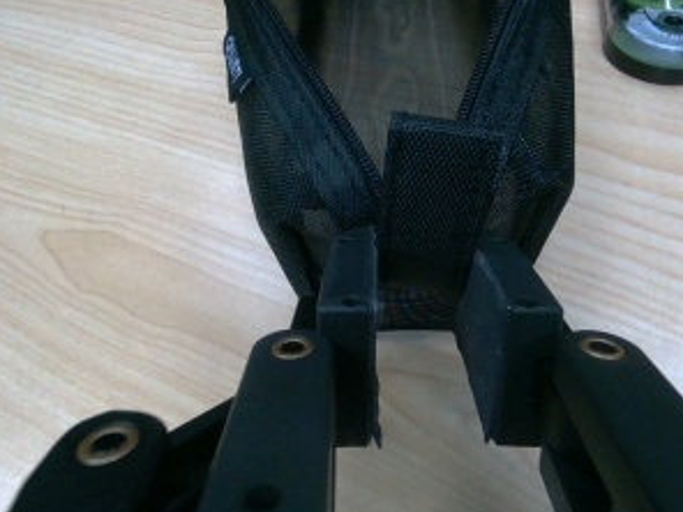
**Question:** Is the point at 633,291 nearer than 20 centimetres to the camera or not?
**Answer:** yes

